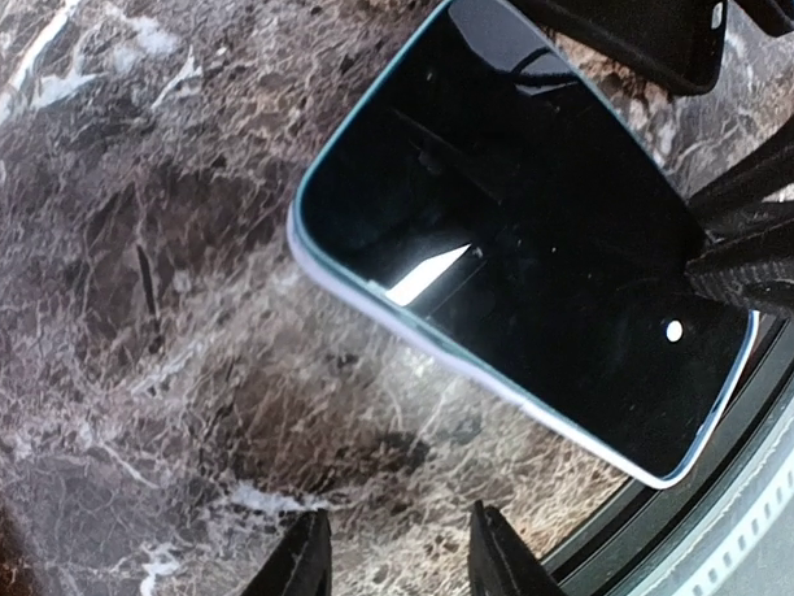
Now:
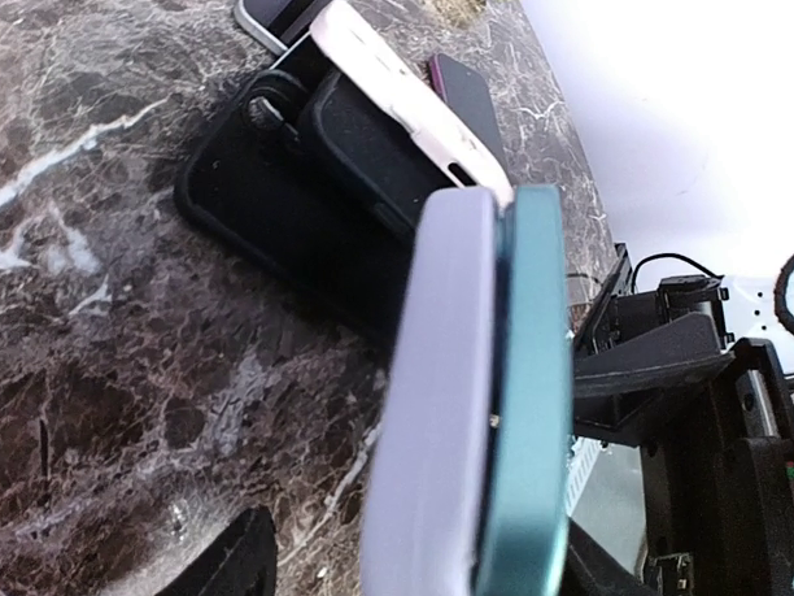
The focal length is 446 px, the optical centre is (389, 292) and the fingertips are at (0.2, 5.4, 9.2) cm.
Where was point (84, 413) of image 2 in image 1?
[190, 221]
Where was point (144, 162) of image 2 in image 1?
out of view
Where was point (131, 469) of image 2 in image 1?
[265, 282]
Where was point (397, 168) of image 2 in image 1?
out of view
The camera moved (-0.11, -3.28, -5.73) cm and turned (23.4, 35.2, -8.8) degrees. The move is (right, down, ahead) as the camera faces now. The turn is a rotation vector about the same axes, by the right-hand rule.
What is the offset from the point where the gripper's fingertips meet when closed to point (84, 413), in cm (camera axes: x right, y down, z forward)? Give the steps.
In image 1: (190, 221)
Lens distortion: too large to triangulate
Depth ≈ 11.1 cm
Right of the camera ≈ -9.3 cm
Down from the camera ≈ 3.7 cm
Offset = (right, down, depth) − fingertips = (-9.3, 3.7, 11.1) − (0.2, 5.4, 9.2) = (-9.5, -1.7, 1.9) cm
If I closed now, would that point be between the fingertips? no
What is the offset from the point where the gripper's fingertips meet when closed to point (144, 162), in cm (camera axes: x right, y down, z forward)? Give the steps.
In image 1: out of view, so can't triangulate
Depth ≈ 13.9 cm
Right of the camera ≈ -8.8 cm
Down from the camera ≈ -4.6 cm
Offset = (right, down, depth) − fingertips = (-8.8, -4.6, 13.9) − (0.2, 5.4, 9.2) = (-9.0, -10.0, 4.7) cm
If I closed now, would that point be between the fingertips? no
